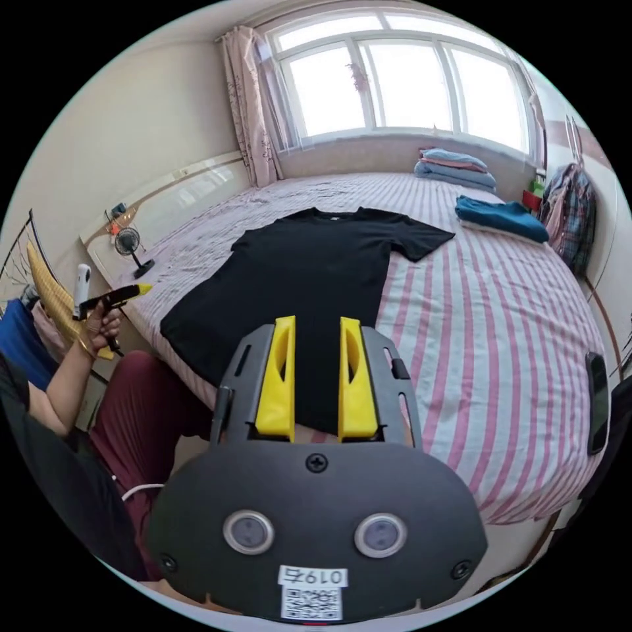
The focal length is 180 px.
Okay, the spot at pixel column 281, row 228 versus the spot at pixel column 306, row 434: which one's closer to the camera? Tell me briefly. That's the spot at pixel column 306, row 434.
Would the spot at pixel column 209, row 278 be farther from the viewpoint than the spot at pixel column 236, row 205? No
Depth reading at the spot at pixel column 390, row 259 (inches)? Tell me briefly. Depth: 16.9 in.
